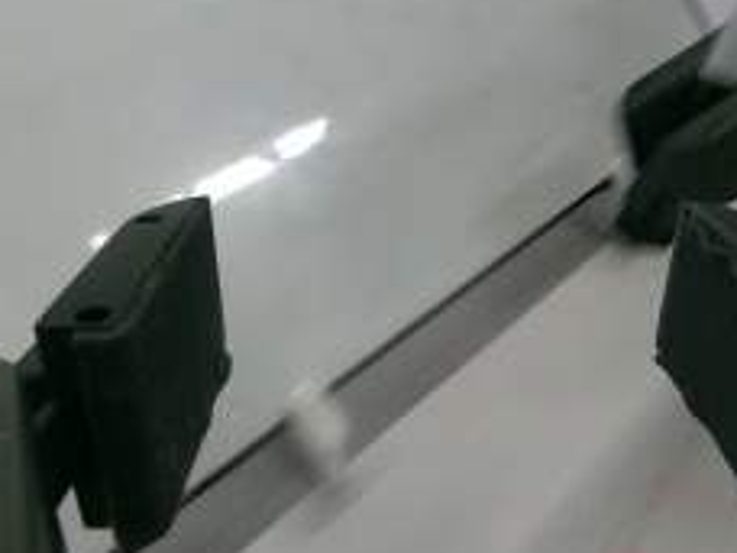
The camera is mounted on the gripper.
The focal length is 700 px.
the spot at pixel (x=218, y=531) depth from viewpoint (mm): 212
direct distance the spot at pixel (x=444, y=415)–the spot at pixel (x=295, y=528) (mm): 64
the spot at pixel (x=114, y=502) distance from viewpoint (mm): 80
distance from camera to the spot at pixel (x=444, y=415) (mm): 242
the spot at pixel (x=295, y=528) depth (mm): 212
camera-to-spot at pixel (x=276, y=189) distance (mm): 220
